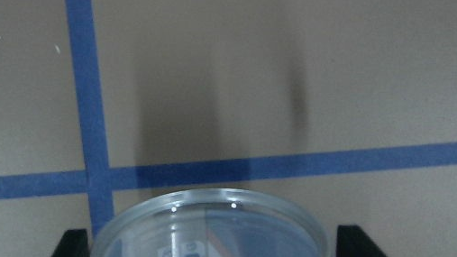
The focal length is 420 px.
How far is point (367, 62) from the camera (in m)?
0.171
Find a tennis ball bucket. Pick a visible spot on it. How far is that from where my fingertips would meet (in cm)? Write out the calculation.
Where the fingertips would meet: at (209, 238), depth ≈ 16.0 cm
Tennis ball bucket: at (196, 245), depth ≈ 16.4 cm
Ahead = object depth - fingertip depth = 16.4 - 16.0 = 0.4 cm
Right of the fingertips ≈ -0.5 cm
Down from the fingertips ≈ 0.4 cm
Total distance = √(ahead² + right² + down²) = √(0.4² + (-0.5)² + 0.4²) = 0.8 cm
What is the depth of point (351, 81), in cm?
17.2
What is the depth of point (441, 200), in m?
0.180
